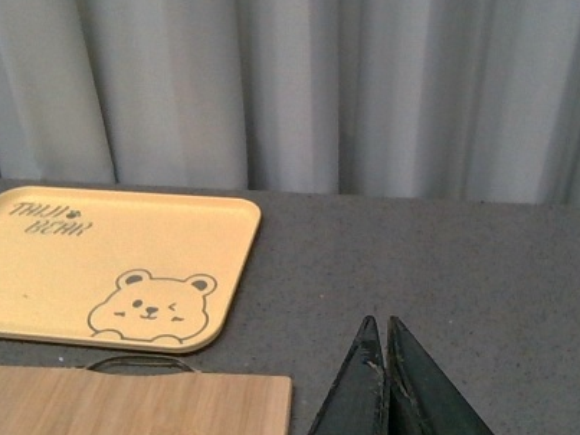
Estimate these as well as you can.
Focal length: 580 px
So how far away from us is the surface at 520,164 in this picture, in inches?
25.7 in.
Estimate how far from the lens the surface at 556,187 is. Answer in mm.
680 mm.
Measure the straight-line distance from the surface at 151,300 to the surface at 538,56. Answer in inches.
18.1 in.
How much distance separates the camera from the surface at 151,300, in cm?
52.9 cm.
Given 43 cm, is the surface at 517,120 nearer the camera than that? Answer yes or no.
No.
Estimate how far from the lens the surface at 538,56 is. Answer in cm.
58.3 cm.
